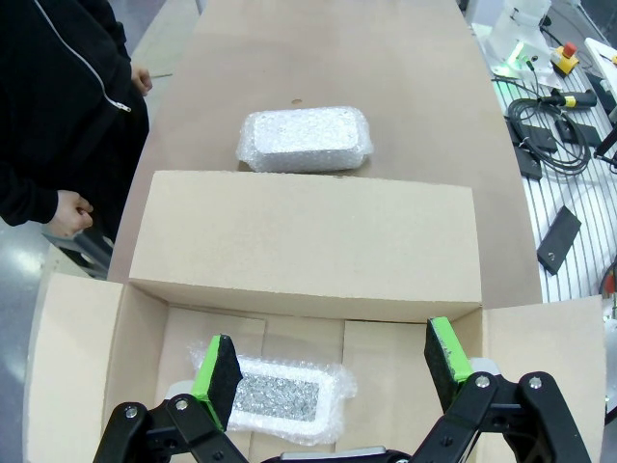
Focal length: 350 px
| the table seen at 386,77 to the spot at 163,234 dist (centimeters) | 44.4 |
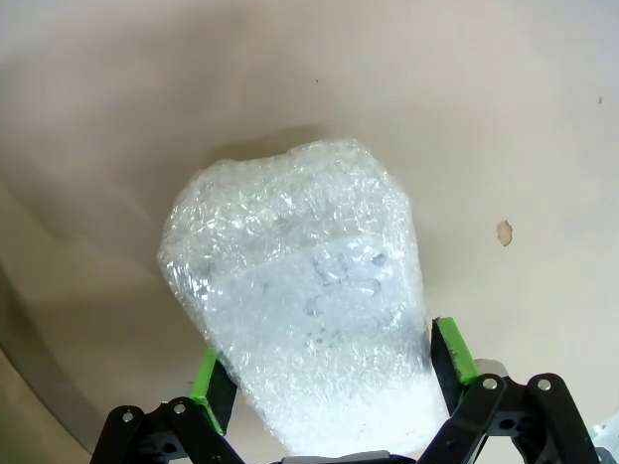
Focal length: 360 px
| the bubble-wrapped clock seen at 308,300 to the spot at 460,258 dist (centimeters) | 9.8 |
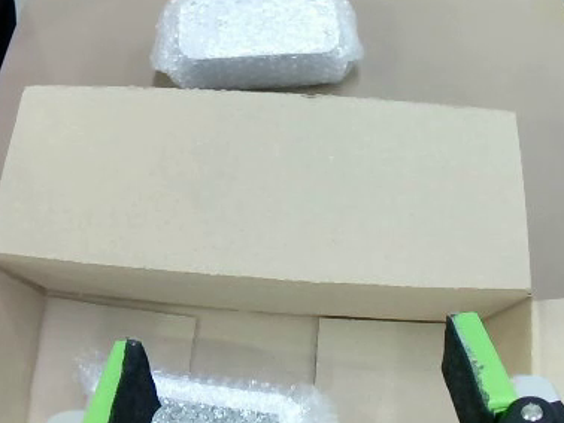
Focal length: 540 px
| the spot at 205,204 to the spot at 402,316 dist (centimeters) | 16.6 |
